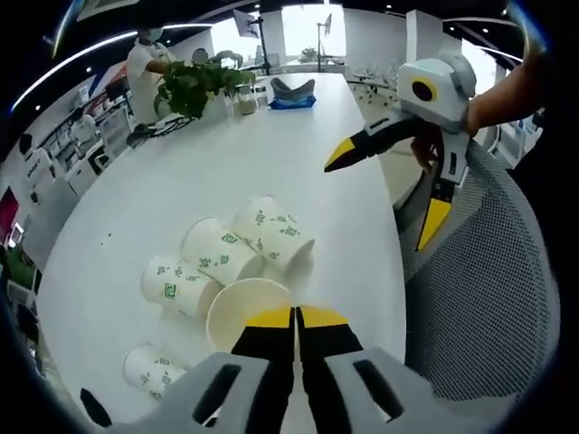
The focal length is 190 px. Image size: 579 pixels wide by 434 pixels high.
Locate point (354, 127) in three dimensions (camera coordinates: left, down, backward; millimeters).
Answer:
(-181, -266, -508)

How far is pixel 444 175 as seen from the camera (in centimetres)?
13.3

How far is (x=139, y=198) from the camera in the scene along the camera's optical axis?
0.379 m

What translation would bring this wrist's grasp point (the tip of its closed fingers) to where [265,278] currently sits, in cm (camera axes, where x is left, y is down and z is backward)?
(3.4, 2.9, -11.4)

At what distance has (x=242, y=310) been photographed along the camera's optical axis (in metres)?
0.137

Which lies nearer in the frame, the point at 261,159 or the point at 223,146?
the point at 261,159

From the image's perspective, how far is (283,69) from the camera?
2690mm

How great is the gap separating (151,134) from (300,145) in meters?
0.831

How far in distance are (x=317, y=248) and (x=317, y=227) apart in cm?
3.6

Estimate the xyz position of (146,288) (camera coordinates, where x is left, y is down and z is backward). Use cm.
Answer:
(17.6, 8.6, -16.5)

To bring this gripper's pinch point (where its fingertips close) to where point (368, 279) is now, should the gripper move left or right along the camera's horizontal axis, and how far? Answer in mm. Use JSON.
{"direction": "right", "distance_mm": 99}

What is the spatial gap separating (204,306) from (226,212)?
7.07 inches

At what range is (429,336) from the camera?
0.505ft

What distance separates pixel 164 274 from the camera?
0.173m

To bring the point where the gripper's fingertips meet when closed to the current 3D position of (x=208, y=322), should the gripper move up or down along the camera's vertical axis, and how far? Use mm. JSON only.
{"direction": "down", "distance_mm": 31}

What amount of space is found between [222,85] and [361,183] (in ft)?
2.007

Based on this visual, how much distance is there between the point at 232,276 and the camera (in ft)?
0.623

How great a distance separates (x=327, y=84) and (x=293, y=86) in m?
0.222

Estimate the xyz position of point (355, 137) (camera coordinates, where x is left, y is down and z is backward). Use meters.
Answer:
(-0.077, -0.098, -0.214)

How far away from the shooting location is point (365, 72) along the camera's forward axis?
11.383 feet

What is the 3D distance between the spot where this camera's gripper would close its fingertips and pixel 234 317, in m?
0.055

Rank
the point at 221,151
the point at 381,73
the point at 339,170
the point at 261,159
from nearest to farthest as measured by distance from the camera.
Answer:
the point at 339,170 < the point at 261,159 < the point at 221,151 < the point at 381,73

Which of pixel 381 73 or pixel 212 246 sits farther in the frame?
pixel 381 73

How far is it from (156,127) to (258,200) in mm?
990

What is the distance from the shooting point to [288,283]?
0.231 metres

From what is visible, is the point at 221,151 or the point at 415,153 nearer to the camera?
the point at 415,153

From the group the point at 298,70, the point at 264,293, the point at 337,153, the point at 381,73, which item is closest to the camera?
the point at 264,293
